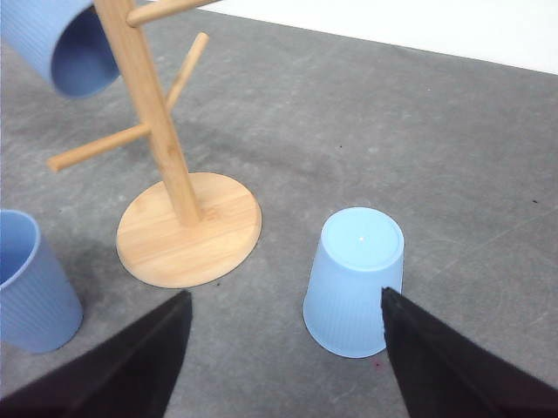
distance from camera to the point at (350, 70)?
24.8 in

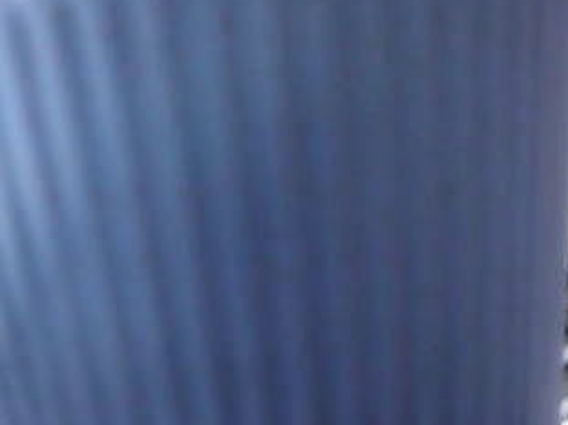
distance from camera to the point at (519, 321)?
3.2 in

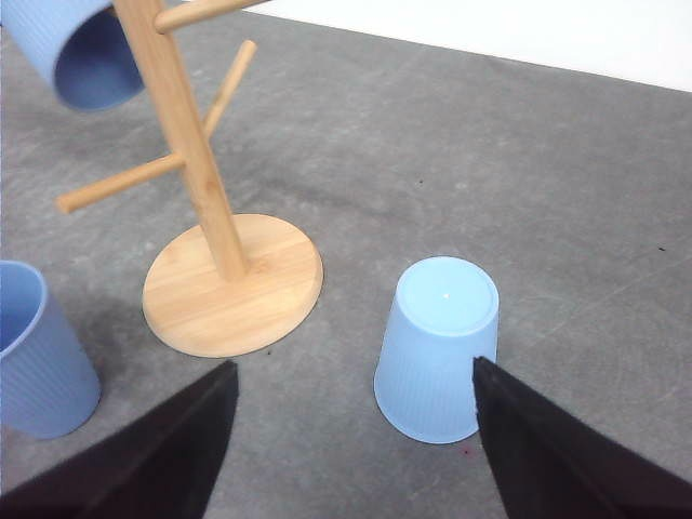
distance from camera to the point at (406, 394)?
11.9 in

